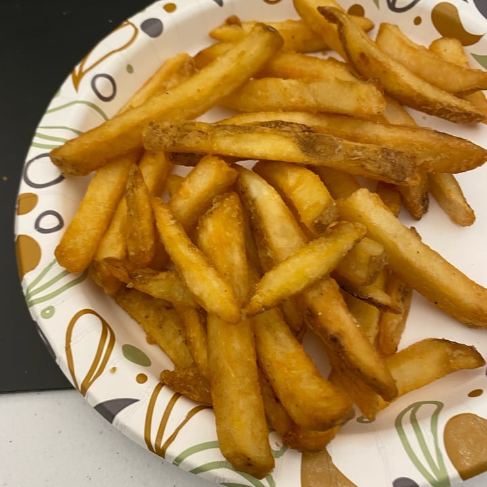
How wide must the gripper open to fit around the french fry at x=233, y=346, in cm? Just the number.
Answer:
1.7
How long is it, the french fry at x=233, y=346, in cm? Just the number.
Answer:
10.3
